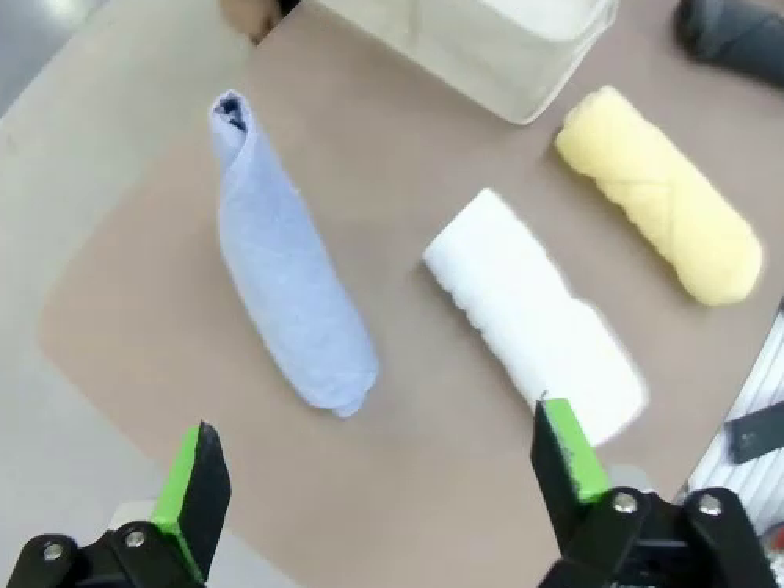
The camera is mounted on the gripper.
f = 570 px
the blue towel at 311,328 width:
6.7 cm
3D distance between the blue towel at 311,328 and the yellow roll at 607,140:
29.0 cm
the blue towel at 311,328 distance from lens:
40.6 cm
